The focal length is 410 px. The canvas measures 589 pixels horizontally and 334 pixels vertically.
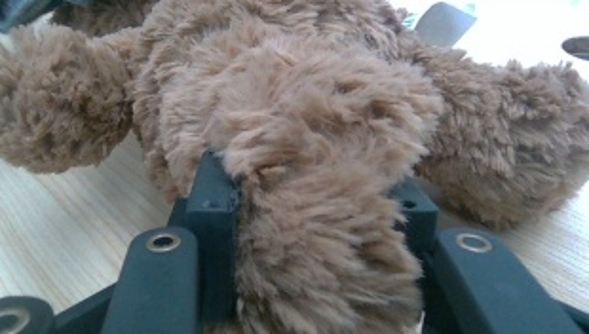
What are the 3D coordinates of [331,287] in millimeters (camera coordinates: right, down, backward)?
(6, 21, -72)

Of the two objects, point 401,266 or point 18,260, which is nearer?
point 401,266

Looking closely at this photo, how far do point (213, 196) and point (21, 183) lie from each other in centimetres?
23.2

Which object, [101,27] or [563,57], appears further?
[563,57]

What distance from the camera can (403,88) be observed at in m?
0.08

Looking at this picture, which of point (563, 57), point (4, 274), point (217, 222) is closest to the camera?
point (217, 222)

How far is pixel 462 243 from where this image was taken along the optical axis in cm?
7.4

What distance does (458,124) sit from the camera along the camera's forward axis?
174mm

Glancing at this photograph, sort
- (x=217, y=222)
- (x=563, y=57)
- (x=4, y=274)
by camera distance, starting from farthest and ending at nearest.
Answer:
(x=563, y=57)
(x=4, y=274)
(x=217, y=222)

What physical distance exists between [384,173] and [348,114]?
0.043 feet

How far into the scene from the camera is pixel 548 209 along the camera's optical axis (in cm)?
18.9

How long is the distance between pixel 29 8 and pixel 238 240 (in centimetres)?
24.0

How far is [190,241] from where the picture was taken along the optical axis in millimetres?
69

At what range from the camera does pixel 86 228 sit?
0.21 m

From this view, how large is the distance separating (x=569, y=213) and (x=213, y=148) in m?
0.19

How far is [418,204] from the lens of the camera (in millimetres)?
79

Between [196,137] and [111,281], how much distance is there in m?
0.13

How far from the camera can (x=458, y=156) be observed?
181 mm

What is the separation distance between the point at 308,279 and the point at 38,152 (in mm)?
141

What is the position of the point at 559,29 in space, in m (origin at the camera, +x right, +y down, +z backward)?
(0.226, -0.119, -0.369)

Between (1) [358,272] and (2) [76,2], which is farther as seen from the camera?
(2) [76,2]

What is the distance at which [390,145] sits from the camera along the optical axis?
81 millimetres

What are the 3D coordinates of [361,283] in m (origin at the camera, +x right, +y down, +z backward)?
(0.011, 0.020, -0.073)
